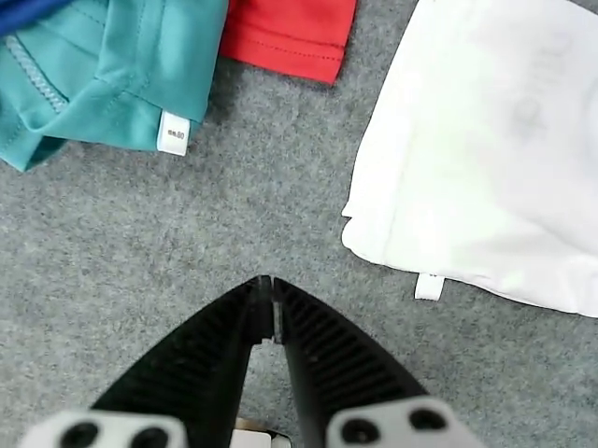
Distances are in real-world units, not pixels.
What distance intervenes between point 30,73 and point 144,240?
0.11 meters

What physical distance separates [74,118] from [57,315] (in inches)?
5.79

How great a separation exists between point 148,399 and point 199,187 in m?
0.16

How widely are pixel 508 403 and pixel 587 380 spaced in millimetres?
55

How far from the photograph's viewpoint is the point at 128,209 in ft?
0.78

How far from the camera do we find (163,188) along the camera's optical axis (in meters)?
0.23

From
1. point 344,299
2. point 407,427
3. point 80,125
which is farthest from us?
point 344,299

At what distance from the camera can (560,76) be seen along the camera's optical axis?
0.22 m

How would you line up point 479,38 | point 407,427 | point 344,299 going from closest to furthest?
point 407,427 → point 479,38 → point 344,299

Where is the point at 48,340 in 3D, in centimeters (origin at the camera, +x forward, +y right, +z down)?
(26.3, -14.8, 7.5)

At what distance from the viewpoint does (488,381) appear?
0.28 meters

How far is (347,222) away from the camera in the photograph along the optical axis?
0.24 m

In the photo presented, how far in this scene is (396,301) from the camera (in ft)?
0.85

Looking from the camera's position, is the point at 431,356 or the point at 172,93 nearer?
the point at 172,93

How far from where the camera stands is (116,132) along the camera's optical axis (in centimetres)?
17.5

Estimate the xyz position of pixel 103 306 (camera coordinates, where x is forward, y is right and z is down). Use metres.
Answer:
(0.256, -0.111, 0.053)

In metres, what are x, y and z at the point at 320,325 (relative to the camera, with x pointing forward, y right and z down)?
(0.107, 0.008, 0.027)

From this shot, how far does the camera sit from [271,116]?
22.3 centimetres

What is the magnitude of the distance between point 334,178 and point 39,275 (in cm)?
18.0

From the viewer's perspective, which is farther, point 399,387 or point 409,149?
point 409,149

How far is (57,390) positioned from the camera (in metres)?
0.28

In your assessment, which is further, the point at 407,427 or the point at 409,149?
the point at 409,149

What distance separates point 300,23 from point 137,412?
0.605 ft
